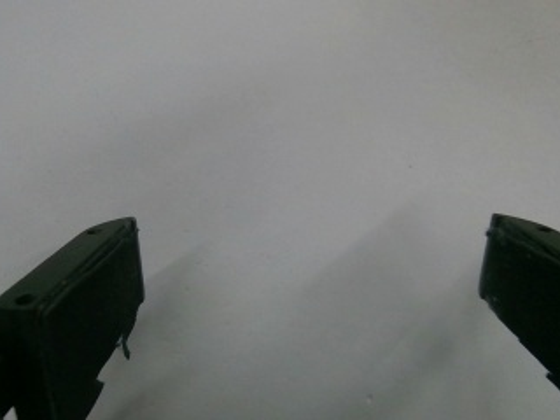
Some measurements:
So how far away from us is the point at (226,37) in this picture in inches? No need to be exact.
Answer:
6
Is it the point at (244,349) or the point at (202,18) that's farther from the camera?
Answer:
point at (202,18)
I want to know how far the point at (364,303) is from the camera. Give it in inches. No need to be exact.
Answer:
4
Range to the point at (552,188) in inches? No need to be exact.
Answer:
5
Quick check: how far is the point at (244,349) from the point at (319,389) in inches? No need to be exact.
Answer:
1
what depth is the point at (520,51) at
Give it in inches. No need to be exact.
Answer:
7
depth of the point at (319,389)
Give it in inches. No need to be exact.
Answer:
4
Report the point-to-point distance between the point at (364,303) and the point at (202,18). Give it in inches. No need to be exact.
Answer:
5
